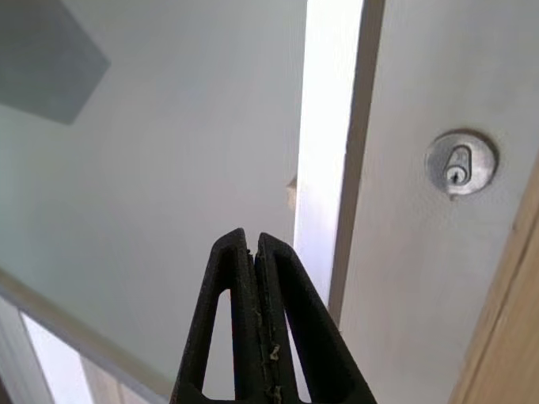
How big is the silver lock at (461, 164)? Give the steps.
Real size ≈ 4.8 cm
Edge pixels: (452, 132), (470, 193)
Size in pixels = √((470 - 452)² + (193 - 132)²) = 64 px
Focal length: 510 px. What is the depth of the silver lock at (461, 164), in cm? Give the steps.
Depth = focal length × real size / size in pixels = 510 × 4.8 / 64 = 38.2 cm
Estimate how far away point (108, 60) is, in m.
0.353
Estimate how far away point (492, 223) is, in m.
0.383
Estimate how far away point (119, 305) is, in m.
0.513
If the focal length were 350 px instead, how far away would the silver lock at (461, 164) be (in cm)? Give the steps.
Depth = focal length × real size / size in pixels = 350 × 4.8 / 64 = 26.2 cm
